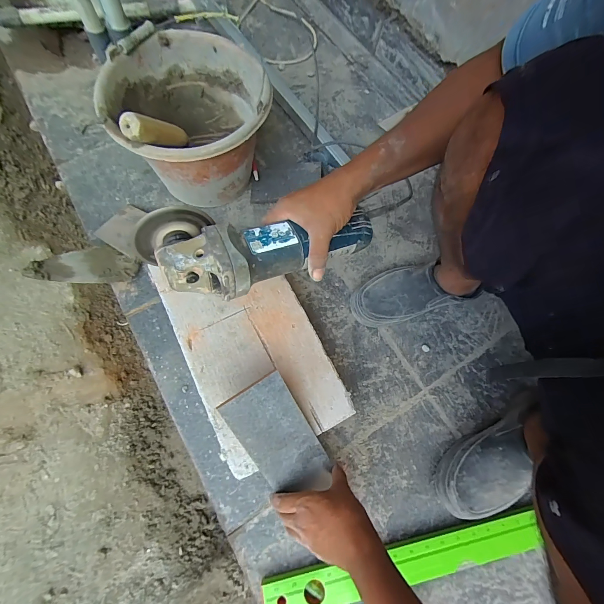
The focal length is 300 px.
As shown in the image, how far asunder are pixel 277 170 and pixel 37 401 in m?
0.67

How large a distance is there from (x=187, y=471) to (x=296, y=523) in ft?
0.95

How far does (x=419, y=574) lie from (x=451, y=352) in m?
0.35

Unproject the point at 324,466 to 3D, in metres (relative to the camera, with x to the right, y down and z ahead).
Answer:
(0.033, 0.243, 0.443)

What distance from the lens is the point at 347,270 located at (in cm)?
62.2

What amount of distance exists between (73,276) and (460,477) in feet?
2.39

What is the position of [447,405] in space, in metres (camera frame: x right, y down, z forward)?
(0.265, 0.189, 0.549)

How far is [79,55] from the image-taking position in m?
0.83

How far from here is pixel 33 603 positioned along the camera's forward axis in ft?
1.53

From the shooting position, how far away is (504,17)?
0.58 metres

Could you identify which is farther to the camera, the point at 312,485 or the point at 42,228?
the point at 42,228

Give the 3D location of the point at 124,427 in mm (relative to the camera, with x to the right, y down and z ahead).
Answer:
(-341, 241, 576)

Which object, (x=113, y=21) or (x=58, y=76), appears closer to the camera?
(x=113, y=21)

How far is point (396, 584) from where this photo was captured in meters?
0.29

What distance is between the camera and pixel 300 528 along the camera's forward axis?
37.2cm

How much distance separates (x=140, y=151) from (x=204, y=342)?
0.31 meters

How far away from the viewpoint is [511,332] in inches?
23.92

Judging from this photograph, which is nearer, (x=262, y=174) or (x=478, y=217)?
(x=478, y=217)

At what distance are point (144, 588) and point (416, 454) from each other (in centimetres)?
49.3

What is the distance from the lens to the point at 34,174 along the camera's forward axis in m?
0.79

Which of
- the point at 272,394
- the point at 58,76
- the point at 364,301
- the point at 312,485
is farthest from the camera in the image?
the point at 58,76

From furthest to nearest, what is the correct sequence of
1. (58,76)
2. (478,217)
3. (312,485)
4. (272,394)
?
1. (58,76)
2. (312,485)
3. (272,394)
4. (478,217)

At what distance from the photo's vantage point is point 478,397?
55.8cm
